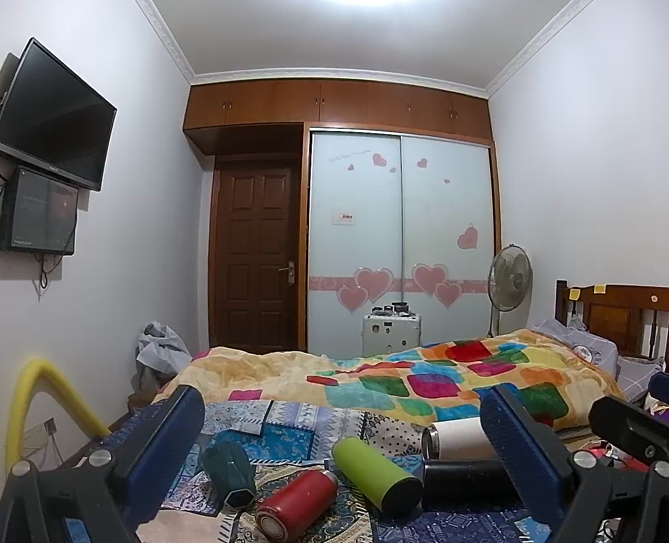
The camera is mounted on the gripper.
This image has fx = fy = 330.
What's the camera depth reading for pixel (359,364)?
a) 1.3 meters
b) 0.6 meters
a

How far are pixel (382,114) and pixel (526,261) from each other?
a) 3.4 meters
b) 7.4 meters
c) 16.1 meters
d) 1.5 meters
d

How far is pixel (578,110) from me, looking through this camera?
a) 1.0 meters
b) 1.3 meters
b

Estimate how far from the lens pixel (150,358) is.
a) 2.5 meters
b) 1.6 meters
b

Measure pixel (359,364) to pixel (150,358), straight line.
a) 2.1 meters
b) 1.2 meters
b

Could you estimate how far pixel (382,114) is from the camera?
a) 1.7 meters
b) 2.4 meters
c) 1.2 meters
b

